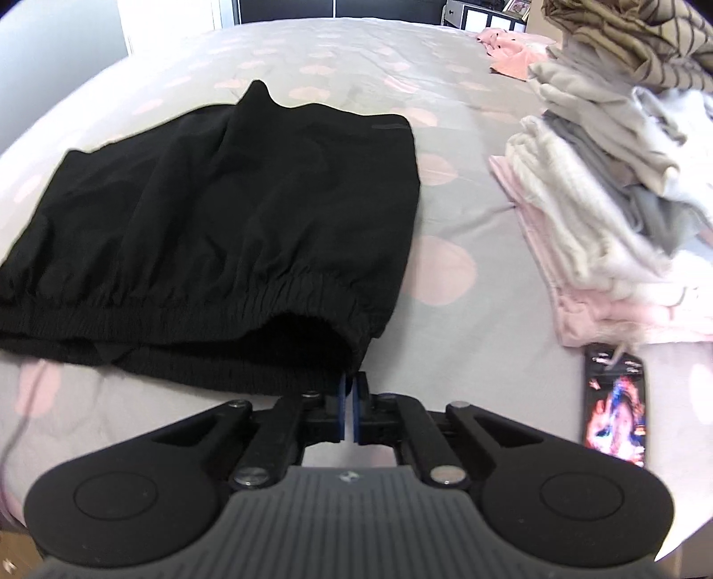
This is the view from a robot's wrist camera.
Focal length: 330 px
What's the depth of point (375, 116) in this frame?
~36.6 cm.
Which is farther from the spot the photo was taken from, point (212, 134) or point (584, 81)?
Point (212, 134).
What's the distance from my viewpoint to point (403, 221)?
~25.4 cm.
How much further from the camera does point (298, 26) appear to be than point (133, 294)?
~73.9 cm.
